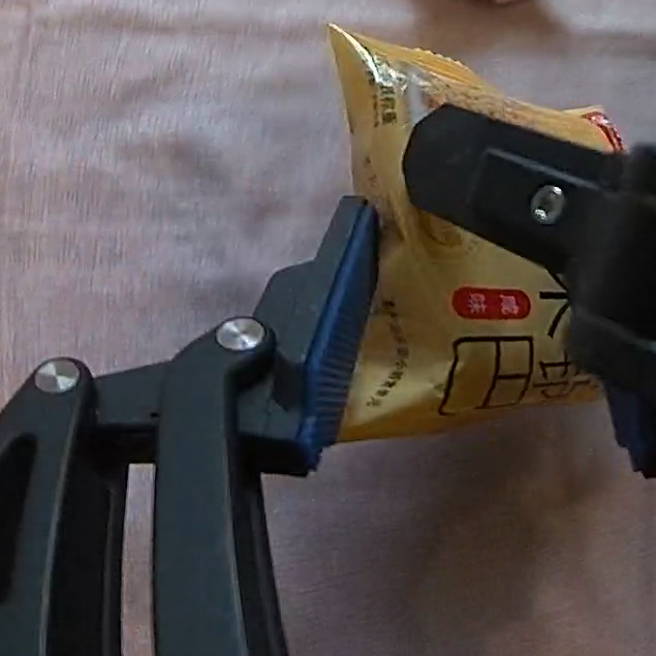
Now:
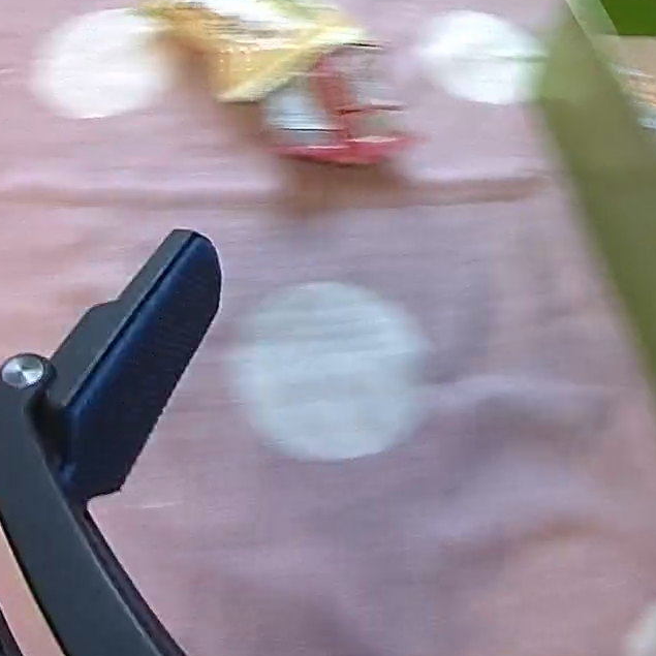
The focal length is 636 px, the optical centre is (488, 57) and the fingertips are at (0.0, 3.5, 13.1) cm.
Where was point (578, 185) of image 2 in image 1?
out of view
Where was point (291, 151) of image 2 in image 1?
out of view
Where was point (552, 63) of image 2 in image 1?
out of view
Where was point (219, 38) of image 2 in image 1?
out of view
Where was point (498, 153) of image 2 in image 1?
[647, 8]
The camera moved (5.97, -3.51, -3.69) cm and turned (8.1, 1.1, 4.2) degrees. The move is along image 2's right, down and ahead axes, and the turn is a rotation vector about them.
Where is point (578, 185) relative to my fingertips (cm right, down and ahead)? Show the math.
Same point in image 1: out of view, so can't triangulate
Depth ≈ 30.1 cm
Right of the camera = (x - centre x) · depth / focal length = (578 - 488) · 30.1 / 636 = 4.3 cm
Down from the camera = (y - centre y) · depth / focal length = (185 - 57) · 30.1 / 636 = 6.1 cm
From the fingertips = (right, down, depth) - fingertips = (4.3, 6.1, 30.1) - (0.0, 3.5, 13.1) = (4.3, 2.6, 17.0) cm
Would closing now pinch that exact spot? no
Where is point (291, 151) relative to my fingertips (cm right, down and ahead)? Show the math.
Same point in image 1: out of view, so can't triangulate
Depth ≈ 25.8 cm
Right of the camera ≈ -8.3 cm
Down from the camera ≈ 4.0 cm
From the fingertips = (right, down, depth) - fingertips = (-8.3, 4.0, 25.8) - (0.0, 3.5, 13.1) = (-8.3, 0.5, 12.7) cm
Would closing now pinch that exact spot? no
